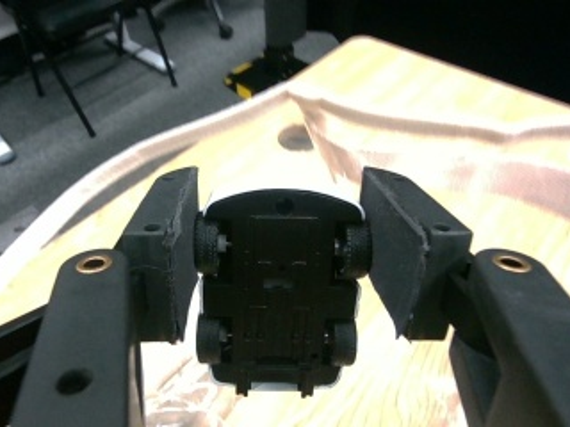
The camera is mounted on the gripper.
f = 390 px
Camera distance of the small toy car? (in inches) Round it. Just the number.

4

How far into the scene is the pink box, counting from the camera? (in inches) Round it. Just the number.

pink box not found

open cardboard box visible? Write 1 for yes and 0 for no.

0

